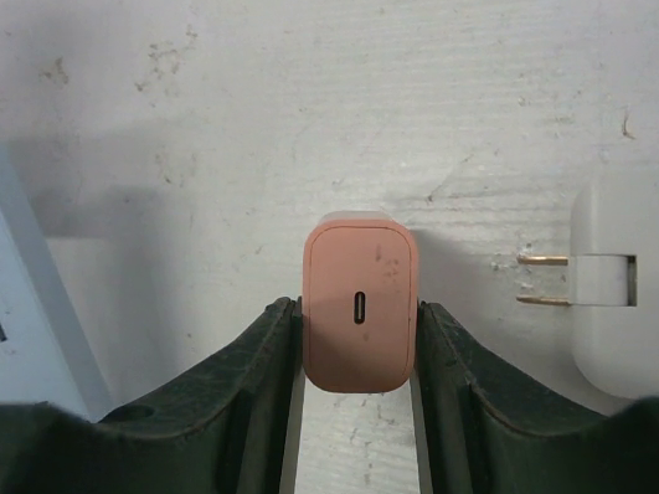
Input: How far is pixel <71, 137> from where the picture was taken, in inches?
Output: 10.4 inches
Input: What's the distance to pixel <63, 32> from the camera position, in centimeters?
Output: 27.3 centimeters
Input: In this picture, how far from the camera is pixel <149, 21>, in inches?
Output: 9.8 inches
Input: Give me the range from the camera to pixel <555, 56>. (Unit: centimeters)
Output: 17.1 centimeters
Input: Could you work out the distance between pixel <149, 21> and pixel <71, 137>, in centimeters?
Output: 6.7 centimeters
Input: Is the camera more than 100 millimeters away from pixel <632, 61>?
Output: yes
